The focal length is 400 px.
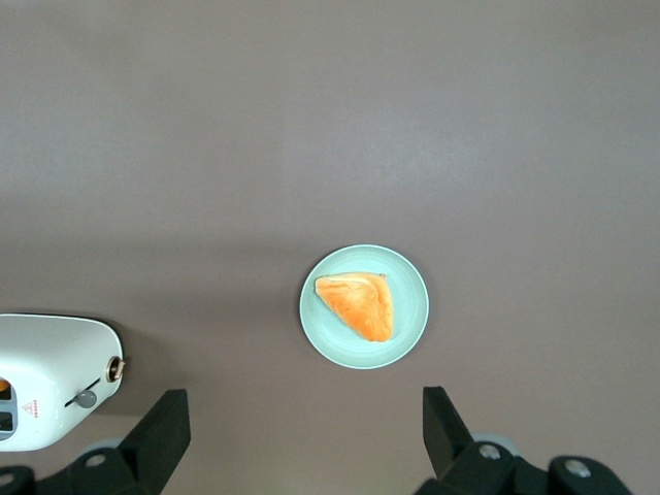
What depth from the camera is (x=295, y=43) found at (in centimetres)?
58.2

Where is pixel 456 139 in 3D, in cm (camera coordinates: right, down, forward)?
(18.5, -16.6, 60.3)

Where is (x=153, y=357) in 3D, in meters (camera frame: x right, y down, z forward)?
(-0.296, 0.178, 0.644)

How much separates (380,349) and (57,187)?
56.2cm

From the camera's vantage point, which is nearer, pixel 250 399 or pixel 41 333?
pixel 41 333

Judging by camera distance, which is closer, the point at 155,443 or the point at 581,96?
the point at 155,443

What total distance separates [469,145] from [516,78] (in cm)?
11.9

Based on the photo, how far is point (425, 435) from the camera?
0.443 ft

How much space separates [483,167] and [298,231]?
11.84 inches

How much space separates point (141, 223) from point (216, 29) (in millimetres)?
311

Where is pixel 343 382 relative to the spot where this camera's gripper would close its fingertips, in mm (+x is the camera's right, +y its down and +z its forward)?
(25, 166, 497)

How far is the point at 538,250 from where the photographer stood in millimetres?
627

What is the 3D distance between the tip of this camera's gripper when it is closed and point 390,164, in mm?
496

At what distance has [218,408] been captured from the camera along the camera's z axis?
25.90 inches

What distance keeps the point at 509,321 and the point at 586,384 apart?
17.5 cm

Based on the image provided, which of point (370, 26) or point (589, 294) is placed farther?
point (589, 294)

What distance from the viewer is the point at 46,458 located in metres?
0.670

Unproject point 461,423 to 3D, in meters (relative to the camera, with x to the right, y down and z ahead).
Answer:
(0.036, 0.049, 0.111)

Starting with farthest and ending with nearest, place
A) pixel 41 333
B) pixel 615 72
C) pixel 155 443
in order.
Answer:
pixel 615 72 > pixel 41 333 > pixel 155 443

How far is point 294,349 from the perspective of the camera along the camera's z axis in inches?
25.35

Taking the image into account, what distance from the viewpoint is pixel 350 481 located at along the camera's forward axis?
26.66 inches

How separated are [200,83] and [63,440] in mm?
632

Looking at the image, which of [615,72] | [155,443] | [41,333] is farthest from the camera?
[615,72]

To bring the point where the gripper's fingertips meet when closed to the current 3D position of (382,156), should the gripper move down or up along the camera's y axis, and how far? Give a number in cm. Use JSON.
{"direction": "up", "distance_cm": 19.4}

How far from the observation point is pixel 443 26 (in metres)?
0.581

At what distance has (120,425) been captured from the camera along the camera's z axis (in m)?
0.661

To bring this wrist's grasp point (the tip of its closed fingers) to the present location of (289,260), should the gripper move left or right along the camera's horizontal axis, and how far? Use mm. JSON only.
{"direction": "left", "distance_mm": 61}
